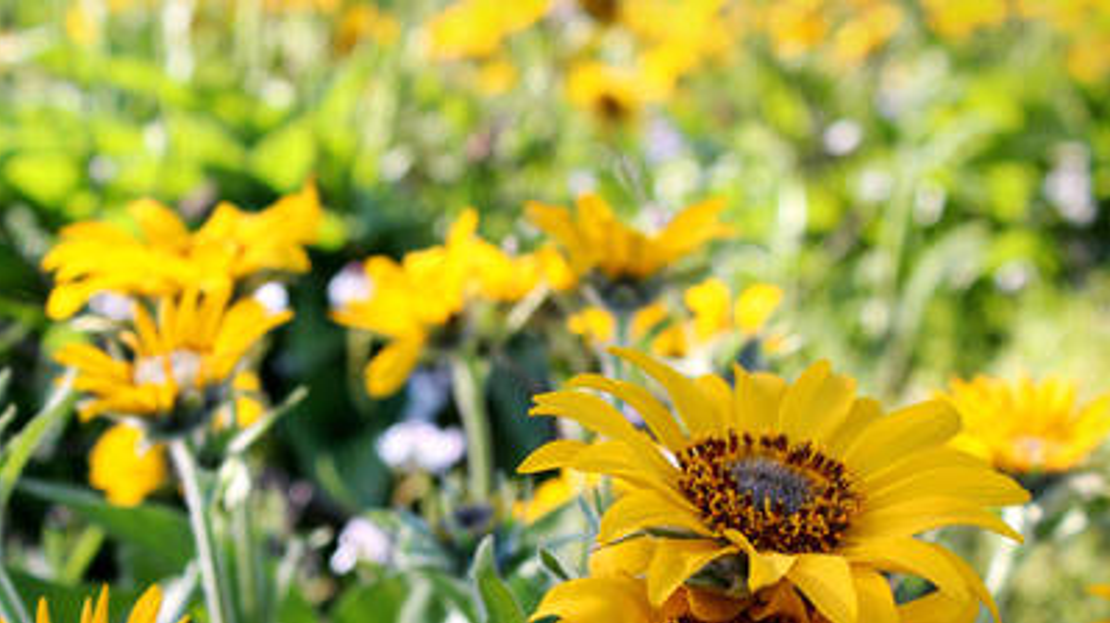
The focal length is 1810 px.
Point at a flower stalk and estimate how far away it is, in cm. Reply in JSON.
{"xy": [218, 613], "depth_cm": 35.9}
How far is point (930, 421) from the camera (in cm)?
28.8
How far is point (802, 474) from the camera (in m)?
0.289
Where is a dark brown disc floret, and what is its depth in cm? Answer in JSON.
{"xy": [769, 490], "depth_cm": 28.1}
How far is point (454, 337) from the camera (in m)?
0.447
